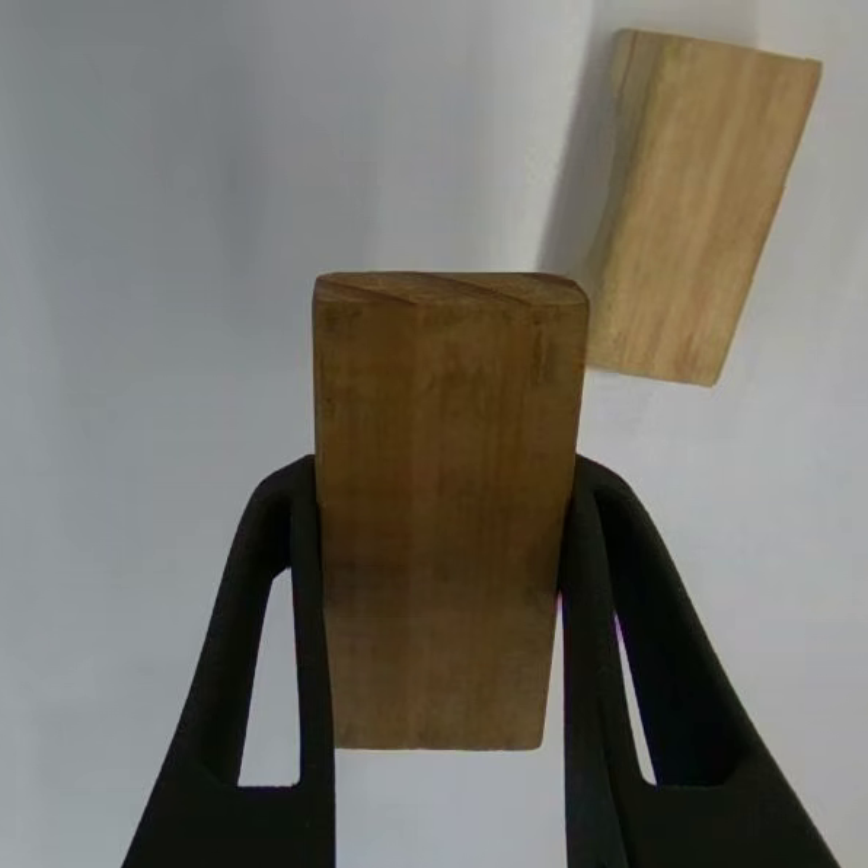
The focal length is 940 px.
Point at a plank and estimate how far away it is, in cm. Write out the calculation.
Location: (446, 347)
Edges: (319, 509), (564, 512)
Apparent size = √((564 - 319)² + (512 - 509)²) = 245 px
Real size ≈ 2.9 cm
Depth = focal length · real size / apparent size = 940 · 2.9 / 245 = 11.1 cm
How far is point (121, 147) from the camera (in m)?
0.23
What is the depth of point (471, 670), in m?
0.12
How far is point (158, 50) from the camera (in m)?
0.22
